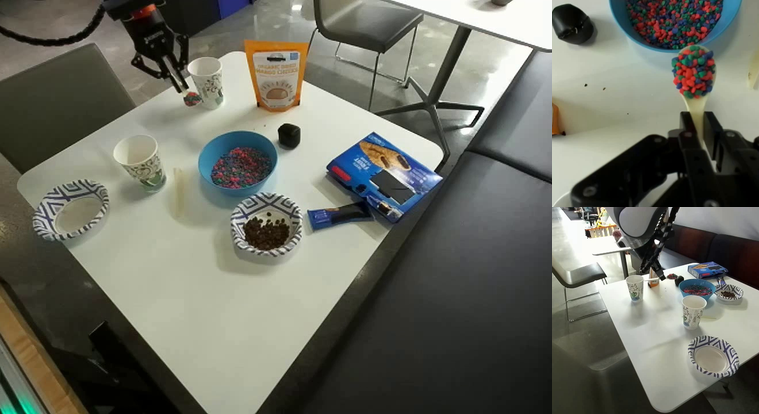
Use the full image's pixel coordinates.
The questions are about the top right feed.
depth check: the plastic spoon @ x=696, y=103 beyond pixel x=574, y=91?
no
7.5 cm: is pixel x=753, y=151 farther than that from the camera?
yes
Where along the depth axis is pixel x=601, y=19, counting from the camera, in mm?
About 353 mm.
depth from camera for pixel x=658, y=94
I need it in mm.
Around 326 mm.
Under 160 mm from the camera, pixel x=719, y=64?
no
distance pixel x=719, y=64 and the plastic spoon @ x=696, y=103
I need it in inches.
About 7.0 in apart.
